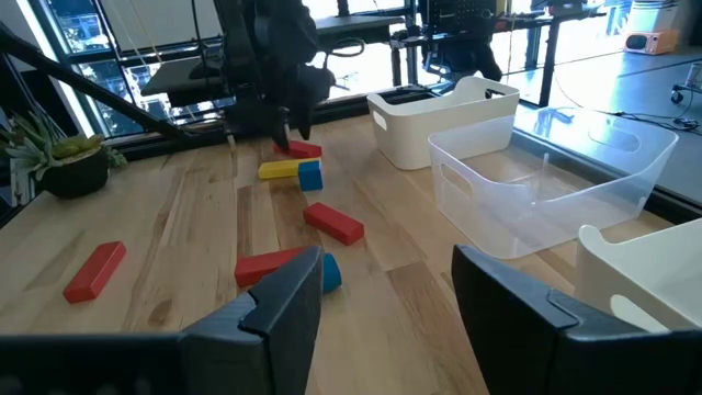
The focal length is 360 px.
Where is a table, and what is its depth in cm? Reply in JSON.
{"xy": [165, 219], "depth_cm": 45.5}
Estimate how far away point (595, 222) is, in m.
0.331
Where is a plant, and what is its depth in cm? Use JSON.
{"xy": [49, 159], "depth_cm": 50.3}
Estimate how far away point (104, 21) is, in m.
2.952
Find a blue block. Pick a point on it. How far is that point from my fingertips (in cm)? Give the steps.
Where the fingertips would meet: pixel (390, 259), depth ≈ 10.9 cm
Blue block: pixel (310, 175), depth ≈ 47.1 cm
Ahead = object depth - fingertip depth = 47.1 - 10.9 = 36.2 cm
Right of the fingertips ≈ -7.0 cm
Down from the fingertips ≈ -5.0 cm
Distance = √(ahead² + right² + down²) = √(36.2² + (-7.0)² + (-5.0)²) = 37.2 cm
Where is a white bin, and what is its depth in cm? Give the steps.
Pixel: (440, 121)
Edge pixels: (375, 135), (515, 108)
Size in pixels = √((515 - 375)² + (135 - 108)²) = 143 px
Real size ≈ 20.0 cm
Depth = focal length · real size / size in pixels = 360 · 20.0 / 143 = 50.3 cm
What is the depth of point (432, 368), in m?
0.238
